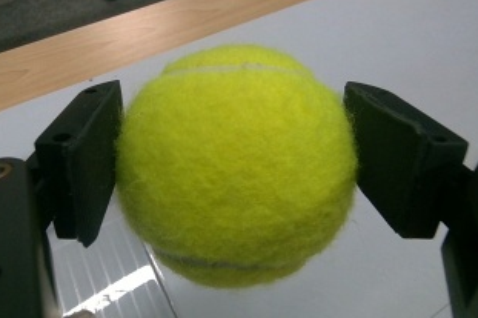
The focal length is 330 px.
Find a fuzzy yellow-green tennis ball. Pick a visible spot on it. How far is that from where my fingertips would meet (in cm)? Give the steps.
Where the fingertips would meet: pixel (225, 119), depth ≈ 10.8 cm
Fuzzy yellow-green tennis ball: pixel (239, 163), depth ≈ 8.2 cm
Forward = object depth − fingertip depth = 8.2 − 10.8 = -2.6 cm
Right of the fingertips ≈ 0.2 cm
Down from the fingertips ≈ 1.2 cm
Straight-line distance = √(forward² + right² + down²) = √((-2.6)² + 0.2² + 1.2²) = 2.9 cm
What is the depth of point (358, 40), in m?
0.359
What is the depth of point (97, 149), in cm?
8.7
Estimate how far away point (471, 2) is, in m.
0.399
